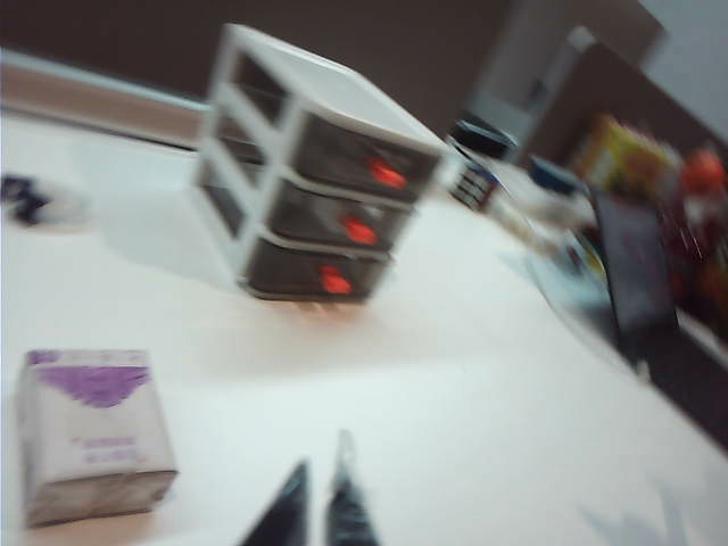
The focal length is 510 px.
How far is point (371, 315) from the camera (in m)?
0.467
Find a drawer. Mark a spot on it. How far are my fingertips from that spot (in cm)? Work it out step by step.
Where the fingertips would meet: at (323, 481), depth ≈ 9.5 cm
Drawer: at (337, 156), depth ≈ 36.7 cm
Ahead = object depth − fingertip depth = 36.7 − 9.5 = 27.2 cm
Right of the fingertips ≈ -1.7 cm
Down from the fingertips ≈ -12.2 cm
Straight-line distance = √(ahead² + right² + down²) = √(27.2² + (-1.7)² + (-12.2)²) = 29.9 cm
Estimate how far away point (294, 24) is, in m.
0.671
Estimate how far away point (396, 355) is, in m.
0.435
